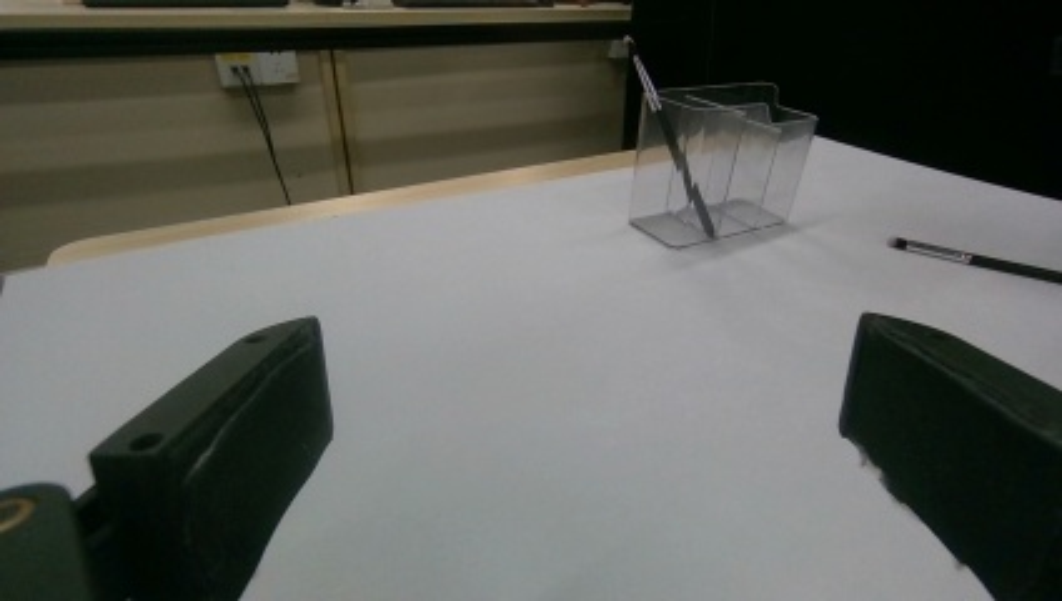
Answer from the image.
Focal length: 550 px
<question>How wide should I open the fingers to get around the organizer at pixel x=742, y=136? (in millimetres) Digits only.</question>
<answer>130</answer>
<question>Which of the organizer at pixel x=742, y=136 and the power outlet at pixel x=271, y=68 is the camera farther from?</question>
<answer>power outlet</answer>
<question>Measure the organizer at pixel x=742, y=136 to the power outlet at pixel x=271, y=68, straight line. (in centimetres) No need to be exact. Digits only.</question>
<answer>126</answer>
